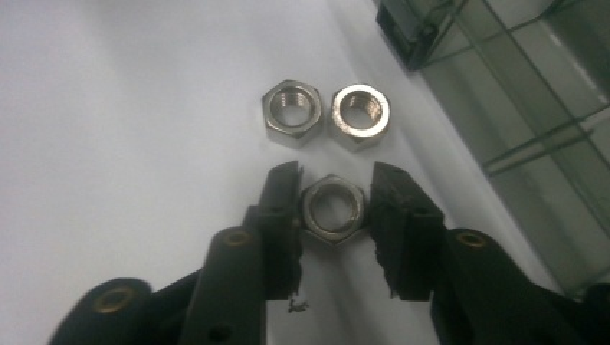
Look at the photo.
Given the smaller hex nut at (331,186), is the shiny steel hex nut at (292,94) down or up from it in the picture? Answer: up
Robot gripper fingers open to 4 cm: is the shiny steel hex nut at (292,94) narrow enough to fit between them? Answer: yes
